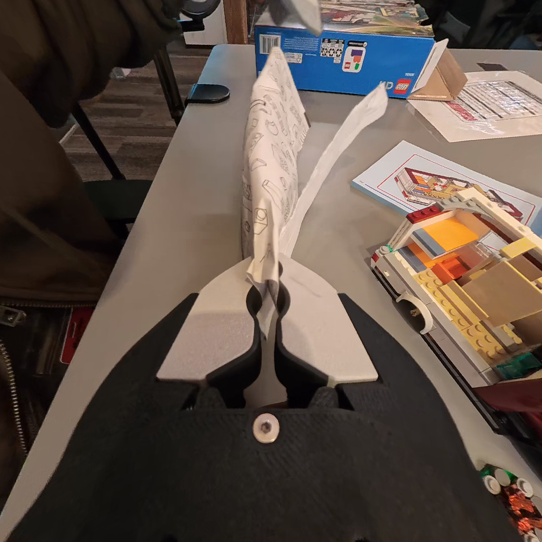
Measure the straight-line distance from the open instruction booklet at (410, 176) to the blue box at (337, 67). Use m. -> ~0.239 m
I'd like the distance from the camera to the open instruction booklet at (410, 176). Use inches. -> ~10.9 in
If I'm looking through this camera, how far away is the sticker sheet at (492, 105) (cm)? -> ~37.7 cm
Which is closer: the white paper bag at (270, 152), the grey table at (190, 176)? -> the white paper bag
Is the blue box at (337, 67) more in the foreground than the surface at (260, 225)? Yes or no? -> no
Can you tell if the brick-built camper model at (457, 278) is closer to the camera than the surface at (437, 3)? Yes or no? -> yes
